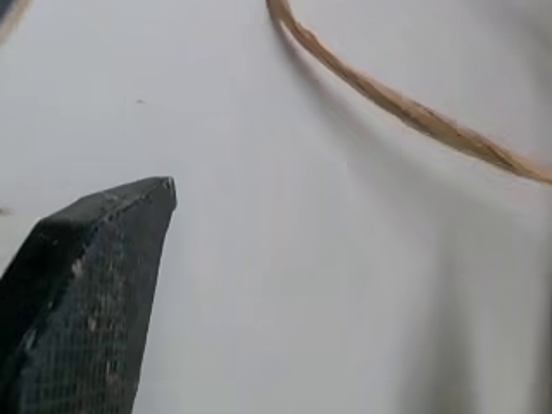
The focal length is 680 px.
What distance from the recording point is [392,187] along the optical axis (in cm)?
14.9

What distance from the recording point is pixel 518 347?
0.15 m

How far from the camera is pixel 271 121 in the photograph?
137 mm

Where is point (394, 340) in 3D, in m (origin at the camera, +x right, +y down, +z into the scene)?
(0.024, 0.027, 0.138)

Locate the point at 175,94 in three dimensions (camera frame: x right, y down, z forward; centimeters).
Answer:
(-1.8, -2.1, 12.7)

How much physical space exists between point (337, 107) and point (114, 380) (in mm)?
83

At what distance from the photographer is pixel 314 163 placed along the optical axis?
14.0 centimetres

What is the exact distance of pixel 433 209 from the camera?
0.502 feet

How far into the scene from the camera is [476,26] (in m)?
0.18

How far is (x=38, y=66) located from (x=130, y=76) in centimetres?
1.5

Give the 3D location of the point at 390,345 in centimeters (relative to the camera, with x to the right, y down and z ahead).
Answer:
(2.3, 2.7, 13.7)

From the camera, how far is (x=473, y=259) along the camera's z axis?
0.507 feet

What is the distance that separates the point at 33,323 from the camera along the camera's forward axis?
6.7 centimetres

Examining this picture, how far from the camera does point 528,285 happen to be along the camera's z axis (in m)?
0.16
